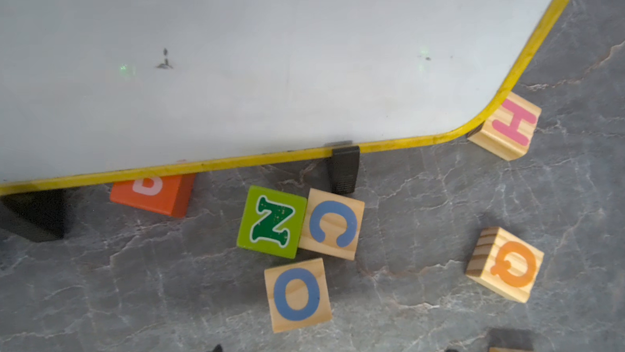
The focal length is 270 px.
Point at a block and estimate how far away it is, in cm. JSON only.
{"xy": [296, 283], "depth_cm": 13.3}
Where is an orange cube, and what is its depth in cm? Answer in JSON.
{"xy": [158, 195], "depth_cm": 12.9}
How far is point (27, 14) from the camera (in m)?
0.072
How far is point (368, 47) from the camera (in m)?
0.094
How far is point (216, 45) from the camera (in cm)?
8.6
